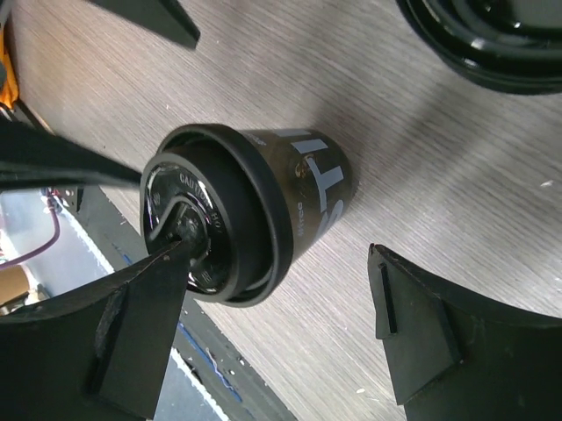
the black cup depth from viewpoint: 133 mm
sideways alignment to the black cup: 10 mm left
